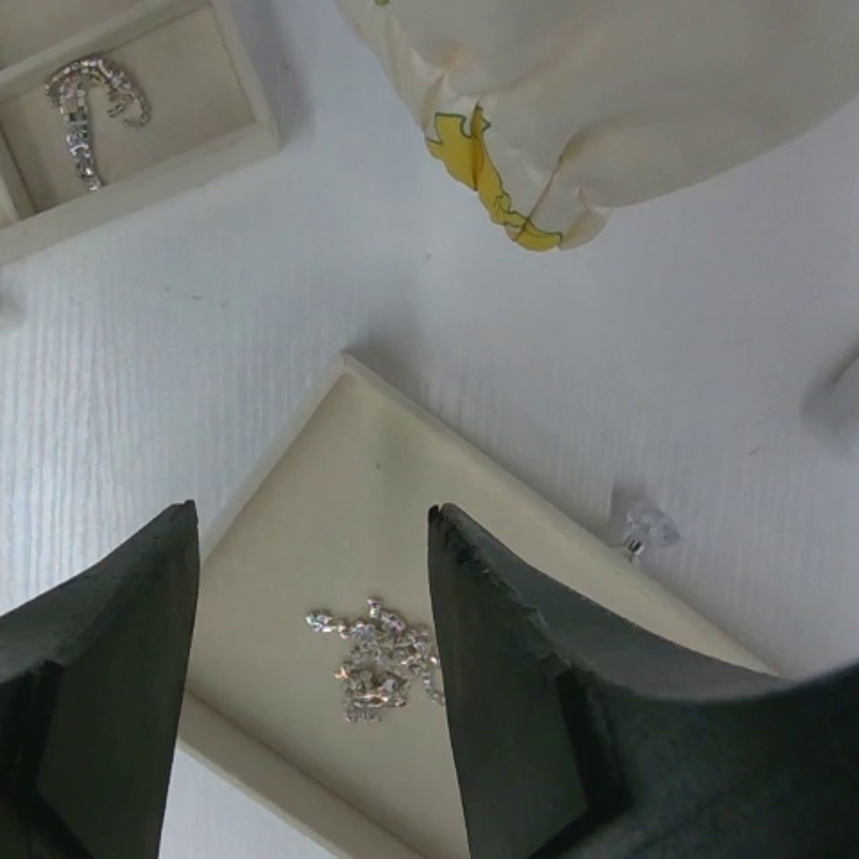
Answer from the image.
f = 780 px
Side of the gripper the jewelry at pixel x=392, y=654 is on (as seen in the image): right
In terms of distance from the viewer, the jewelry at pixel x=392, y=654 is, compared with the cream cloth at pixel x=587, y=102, farther.
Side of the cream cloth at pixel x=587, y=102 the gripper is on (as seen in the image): left
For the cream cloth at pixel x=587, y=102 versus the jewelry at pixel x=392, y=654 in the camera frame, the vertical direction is up.
